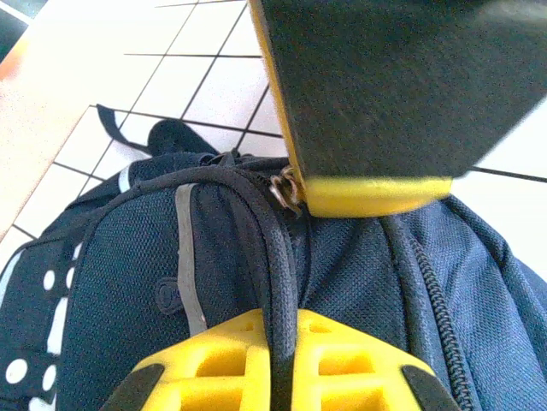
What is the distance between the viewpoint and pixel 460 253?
0.10 meters

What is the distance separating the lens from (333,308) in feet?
0.30

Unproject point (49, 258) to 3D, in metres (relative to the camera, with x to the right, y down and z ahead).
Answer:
(-0.168, 0.038, 0.253)

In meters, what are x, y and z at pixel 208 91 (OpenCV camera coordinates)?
(-0.076, -0.140, 0.406)

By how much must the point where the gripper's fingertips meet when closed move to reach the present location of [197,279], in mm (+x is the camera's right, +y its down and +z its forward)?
(-25, -11, 16)

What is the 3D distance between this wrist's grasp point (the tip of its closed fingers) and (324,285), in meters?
0.02

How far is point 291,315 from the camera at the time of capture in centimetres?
7.2

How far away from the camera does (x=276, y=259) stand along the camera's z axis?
7.7 cm

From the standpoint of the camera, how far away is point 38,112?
450 millimetres

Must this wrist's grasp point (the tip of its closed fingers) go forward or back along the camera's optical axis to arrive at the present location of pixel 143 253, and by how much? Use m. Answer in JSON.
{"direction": "forward", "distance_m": 0.035}

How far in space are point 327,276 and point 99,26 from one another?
21.68 inches

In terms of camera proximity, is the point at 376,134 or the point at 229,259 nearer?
the point at 376,134

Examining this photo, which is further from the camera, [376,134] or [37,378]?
[37,378]

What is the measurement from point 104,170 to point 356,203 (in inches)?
16.46

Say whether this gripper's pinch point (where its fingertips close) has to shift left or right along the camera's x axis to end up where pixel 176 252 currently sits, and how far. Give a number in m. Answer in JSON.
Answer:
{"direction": "left", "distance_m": 0.036}

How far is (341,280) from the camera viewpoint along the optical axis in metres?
0.09

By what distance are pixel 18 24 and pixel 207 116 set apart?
266 mm

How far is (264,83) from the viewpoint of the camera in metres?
0.37

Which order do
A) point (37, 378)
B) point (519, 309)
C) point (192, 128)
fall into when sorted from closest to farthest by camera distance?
point (519, 309), point (37, 378), point (192, 128)

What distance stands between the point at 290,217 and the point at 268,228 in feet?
0.05

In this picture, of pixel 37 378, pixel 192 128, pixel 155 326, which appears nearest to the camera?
pixel 155 326

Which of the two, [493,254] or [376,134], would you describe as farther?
[493,254]

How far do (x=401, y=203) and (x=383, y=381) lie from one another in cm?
3.8

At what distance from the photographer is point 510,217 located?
0.737ft

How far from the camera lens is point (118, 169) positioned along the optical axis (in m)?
0.41

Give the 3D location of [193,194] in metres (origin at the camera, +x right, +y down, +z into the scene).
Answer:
(-0.026, -0.004, 0.114)
